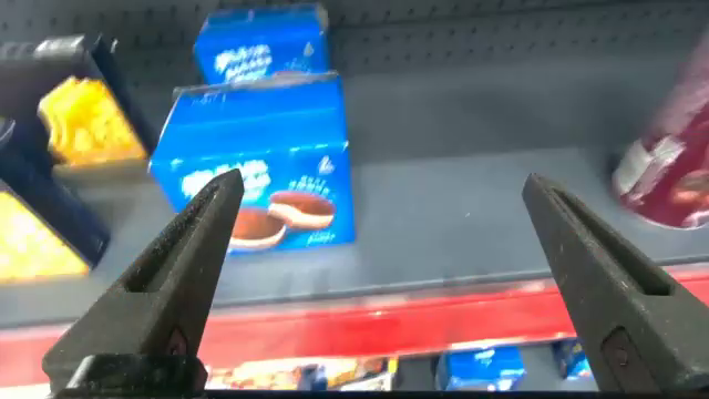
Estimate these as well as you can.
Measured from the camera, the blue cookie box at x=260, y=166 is 192 mm away.
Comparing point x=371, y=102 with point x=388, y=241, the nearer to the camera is point x=388, y=241.
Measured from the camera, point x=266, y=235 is 227 mm away.
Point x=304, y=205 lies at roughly 213 mm from the camera.
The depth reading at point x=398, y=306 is 207 mm.
